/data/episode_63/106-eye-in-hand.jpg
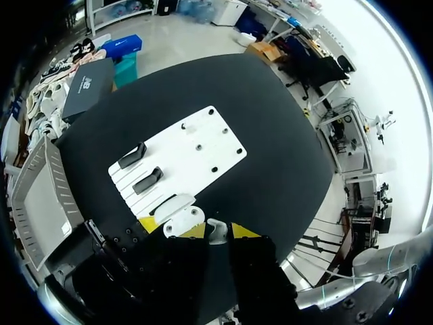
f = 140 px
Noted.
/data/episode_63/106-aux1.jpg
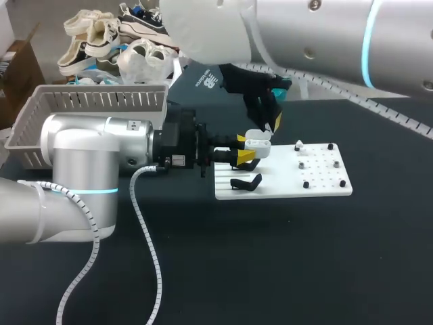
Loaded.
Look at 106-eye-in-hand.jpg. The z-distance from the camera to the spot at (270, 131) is 40.8 centimetres.
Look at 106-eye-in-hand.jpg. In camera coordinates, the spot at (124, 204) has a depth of 25.0 centimetres.
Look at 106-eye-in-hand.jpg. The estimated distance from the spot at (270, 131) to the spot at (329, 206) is 209.6 centimetres.
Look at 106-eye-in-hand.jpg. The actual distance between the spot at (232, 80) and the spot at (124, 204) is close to 46.0 centimetres.
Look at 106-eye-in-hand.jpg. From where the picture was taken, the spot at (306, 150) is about 46.5 centimetres away.
